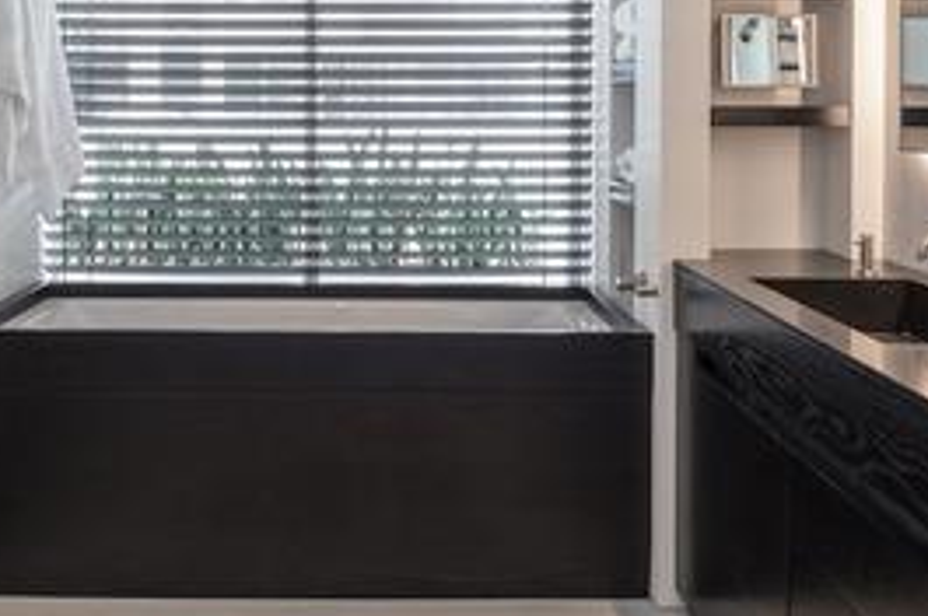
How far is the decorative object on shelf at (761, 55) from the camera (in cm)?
352.5
